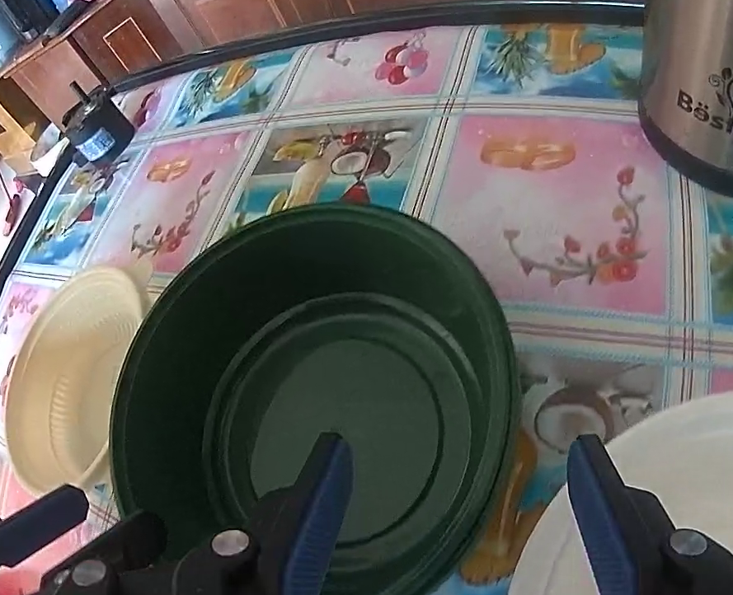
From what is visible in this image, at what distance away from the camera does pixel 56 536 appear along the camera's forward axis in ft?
0.565

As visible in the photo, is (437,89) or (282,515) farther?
(437,89)

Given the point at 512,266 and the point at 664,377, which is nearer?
the point at 664,377

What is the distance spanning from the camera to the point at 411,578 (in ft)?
0.434

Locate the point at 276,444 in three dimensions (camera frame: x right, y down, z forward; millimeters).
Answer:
(-45, 70, 236)

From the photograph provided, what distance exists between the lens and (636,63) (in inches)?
10.74

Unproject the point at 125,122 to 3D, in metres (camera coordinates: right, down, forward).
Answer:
(-0.247, -0.172, 0.448)

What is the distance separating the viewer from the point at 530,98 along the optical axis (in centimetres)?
28.7

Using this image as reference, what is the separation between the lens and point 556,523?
132mm

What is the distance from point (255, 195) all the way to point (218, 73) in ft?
0.624

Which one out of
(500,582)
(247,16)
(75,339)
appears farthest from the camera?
(247,16)

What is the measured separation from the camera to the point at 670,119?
0.683 ft

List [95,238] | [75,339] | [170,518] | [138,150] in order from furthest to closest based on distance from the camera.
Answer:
[138,150] > [95,238] > [75,339] > [170,518]

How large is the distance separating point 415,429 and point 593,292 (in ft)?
0.333

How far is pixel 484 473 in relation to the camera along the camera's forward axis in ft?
0.459

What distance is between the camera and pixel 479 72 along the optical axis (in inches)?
12.36

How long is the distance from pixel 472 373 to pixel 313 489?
0.417 ft

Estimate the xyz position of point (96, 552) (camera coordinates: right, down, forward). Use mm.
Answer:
(-89, 78, 130)

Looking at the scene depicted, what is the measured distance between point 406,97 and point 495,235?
0.134 metres

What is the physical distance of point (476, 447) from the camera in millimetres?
198

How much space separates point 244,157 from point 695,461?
1.100 ft

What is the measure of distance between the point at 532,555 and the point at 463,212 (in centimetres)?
18.0

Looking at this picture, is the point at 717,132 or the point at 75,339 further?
the point at 75,339
